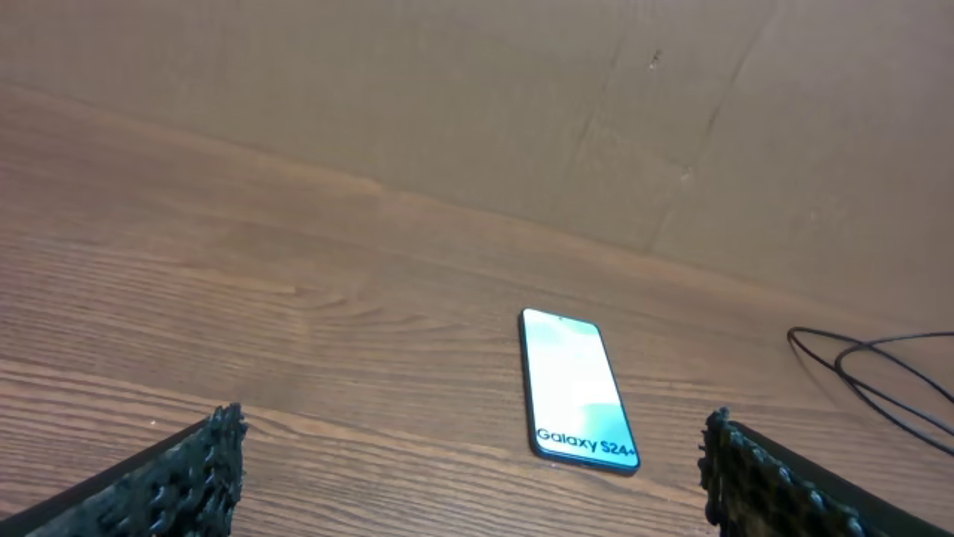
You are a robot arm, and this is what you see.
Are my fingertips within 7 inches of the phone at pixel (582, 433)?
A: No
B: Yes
A

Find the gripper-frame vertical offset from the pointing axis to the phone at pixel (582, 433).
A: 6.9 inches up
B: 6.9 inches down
B

